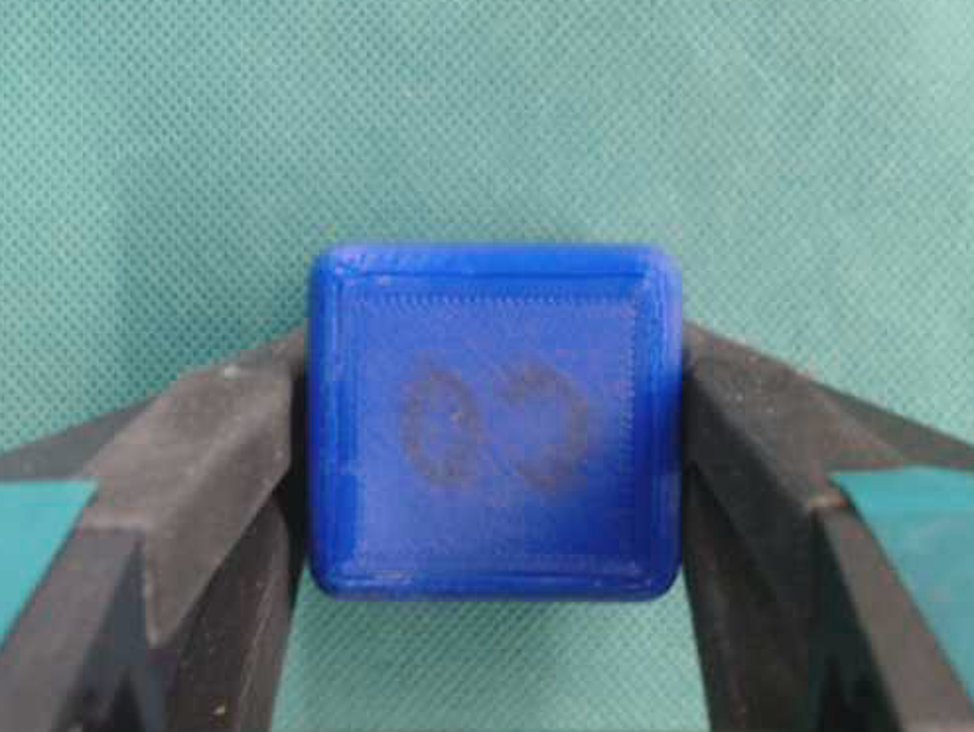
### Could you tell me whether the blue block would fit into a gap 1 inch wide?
No

